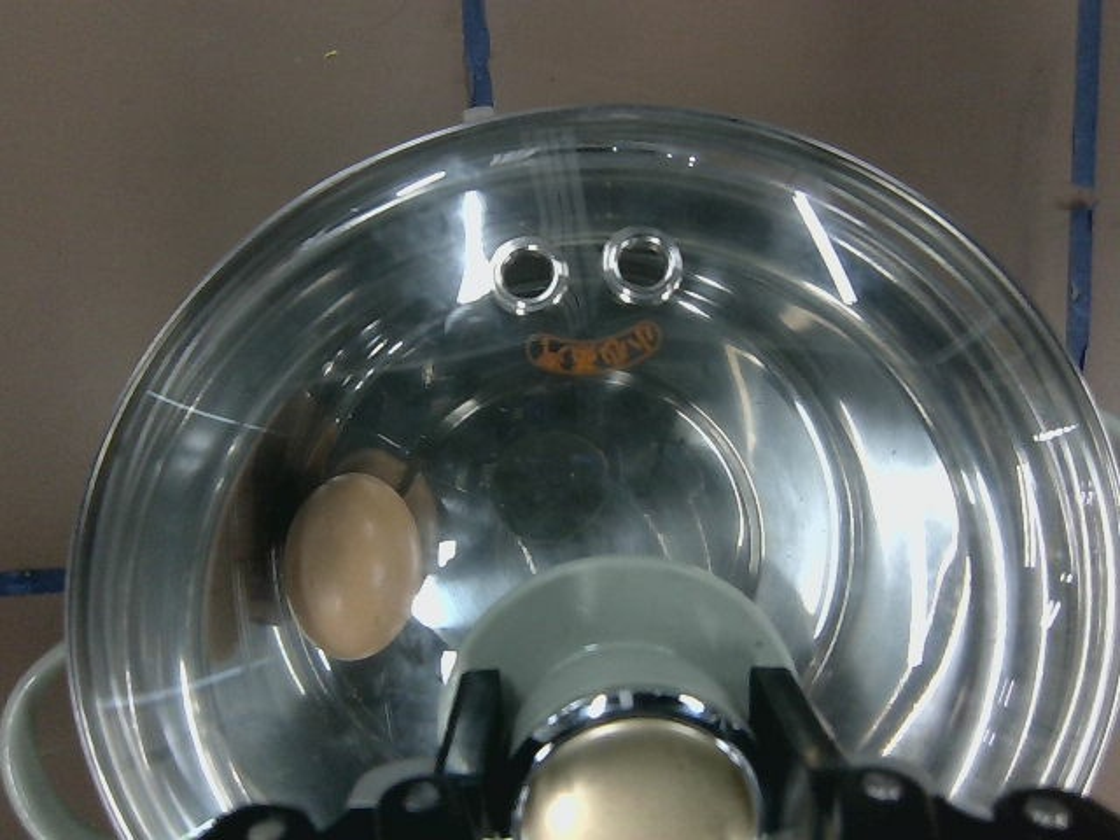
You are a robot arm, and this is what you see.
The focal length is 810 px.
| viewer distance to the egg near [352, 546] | 10 in |
